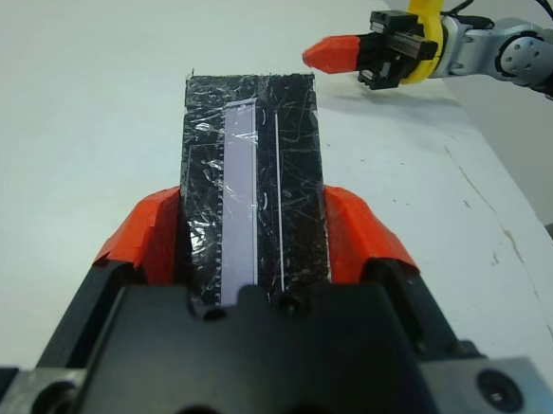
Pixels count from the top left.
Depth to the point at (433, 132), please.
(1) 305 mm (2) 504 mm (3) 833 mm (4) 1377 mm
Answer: (1) 305 mm
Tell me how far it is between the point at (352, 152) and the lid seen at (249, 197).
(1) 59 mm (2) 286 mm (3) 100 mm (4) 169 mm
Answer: (4) 169 mm
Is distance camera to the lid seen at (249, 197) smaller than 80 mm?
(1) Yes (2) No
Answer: (2) No
